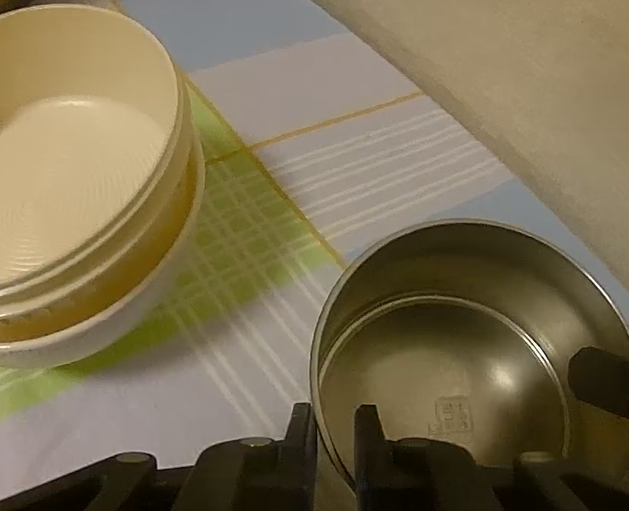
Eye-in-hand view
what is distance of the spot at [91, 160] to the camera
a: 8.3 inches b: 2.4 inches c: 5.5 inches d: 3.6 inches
a: 8.3 inches
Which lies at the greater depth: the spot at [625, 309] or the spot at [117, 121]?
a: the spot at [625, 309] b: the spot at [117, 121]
a: the spot at [625, 309]
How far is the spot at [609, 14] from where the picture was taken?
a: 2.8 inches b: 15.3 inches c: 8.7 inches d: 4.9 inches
c: 8.7 inches
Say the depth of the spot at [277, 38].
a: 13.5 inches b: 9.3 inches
a: 13.5 inches
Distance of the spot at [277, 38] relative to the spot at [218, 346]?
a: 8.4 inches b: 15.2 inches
a: 8.4 inches
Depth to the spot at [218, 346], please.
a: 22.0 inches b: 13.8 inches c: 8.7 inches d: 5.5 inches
c: 8.7 inches
